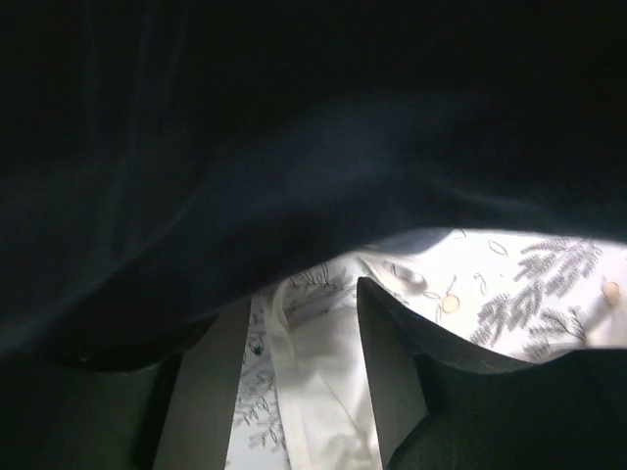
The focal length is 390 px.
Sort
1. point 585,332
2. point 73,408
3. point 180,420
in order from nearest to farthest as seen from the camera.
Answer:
1. point 73,408
2. point 180,420
3. point 585,332

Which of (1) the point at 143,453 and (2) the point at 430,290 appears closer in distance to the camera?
(1) the point at 143,453

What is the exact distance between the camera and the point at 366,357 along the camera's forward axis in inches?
5.02

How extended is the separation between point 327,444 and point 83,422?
5.90 inches

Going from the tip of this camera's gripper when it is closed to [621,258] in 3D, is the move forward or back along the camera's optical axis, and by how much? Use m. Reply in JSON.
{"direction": "forward", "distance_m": 0.052}

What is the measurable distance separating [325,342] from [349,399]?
30 mm

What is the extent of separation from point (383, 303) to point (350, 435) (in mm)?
91

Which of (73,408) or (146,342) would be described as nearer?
(73,408)

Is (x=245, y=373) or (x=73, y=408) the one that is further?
(x=245, y=373)

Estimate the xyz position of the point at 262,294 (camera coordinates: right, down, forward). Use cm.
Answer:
(-1.7, 2.2, 15.3)

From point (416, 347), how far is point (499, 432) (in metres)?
0.034

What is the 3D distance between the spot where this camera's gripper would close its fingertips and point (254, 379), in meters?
0.047

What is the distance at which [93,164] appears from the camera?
141mm

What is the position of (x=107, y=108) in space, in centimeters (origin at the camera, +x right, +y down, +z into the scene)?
(-7.4, -4.9, 14.2)

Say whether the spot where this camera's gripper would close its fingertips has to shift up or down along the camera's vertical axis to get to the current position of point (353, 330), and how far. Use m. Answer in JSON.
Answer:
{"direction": "down", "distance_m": 0.022}

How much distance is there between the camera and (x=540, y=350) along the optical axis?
19.7cm

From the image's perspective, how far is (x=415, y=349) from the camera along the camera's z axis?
7.8 cm

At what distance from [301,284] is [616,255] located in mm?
171

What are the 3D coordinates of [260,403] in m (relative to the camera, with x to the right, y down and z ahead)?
(-0.019, 0.070, 0.163)

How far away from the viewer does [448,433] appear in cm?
5.8

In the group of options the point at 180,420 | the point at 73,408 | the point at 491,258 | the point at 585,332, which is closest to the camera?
the point at 73,408

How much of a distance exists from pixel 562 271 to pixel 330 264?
12.5cm

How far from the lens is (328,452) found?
17.3 cm

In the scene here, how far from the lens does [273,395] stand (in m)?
0.164

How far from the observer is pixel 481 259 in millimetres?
179

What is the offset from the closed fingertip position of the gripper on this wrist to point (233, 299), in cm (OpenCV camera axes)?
(-2.1, 0.1, -3.1)

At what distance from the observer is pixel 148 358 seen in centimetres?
7.1
